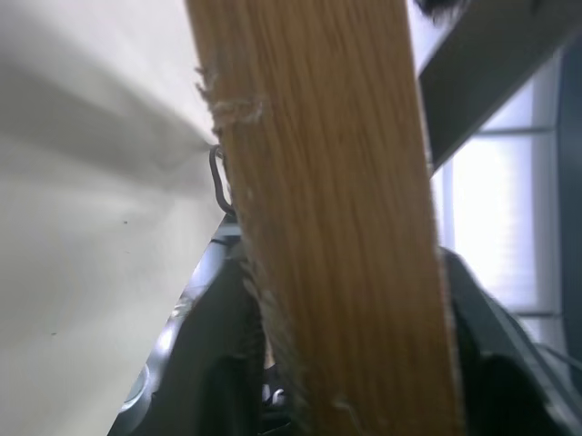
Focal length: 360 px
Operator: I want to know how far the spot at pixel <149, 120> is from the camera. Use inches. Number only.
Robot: 8.6
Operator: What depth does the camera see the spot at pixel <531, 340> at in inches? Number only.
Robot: 2.6
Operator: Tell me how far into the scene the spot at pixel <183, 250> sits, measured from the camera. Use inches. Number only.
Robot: 10.2
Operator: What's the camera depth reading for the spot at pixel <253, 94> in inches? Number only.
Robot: 2.4
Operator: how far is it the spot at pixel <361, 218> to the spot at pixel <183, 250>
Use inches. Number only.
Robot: 8.7
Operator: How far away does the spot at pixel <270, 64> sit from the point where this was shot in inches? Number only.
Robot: 2.3
